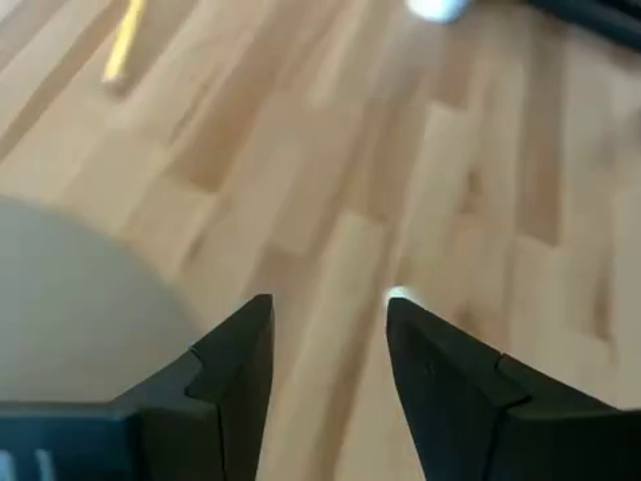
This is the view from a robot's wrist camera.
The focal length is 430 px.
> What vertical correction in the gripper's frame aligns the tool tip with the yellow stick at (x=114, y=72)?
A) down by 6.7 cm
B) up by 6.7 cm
B
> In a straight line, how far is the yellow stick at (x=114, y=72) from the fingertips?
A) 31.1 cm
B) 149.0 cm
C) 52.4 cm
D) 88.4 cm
A
